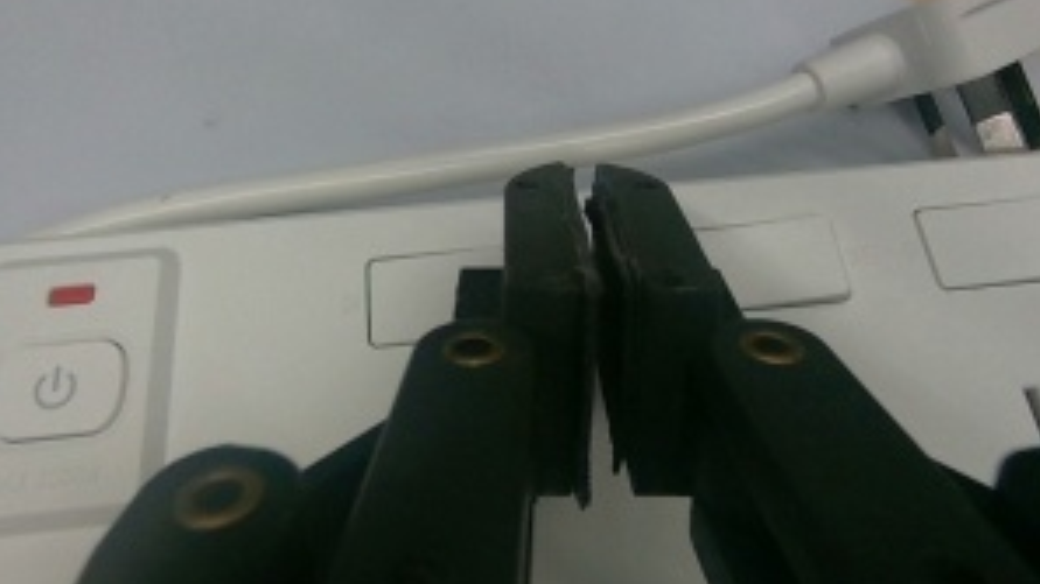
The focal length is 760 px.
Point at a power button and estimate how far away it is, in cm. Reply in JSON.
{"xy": [57, 382], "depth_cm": 10.6}
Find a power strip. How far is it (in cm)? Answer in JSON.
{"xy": [1024, 288], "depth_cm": 11.8}
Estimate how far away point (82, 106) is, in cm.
15.8
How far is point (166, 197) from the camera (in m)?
0.14
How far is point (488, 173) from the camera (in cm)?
13.5
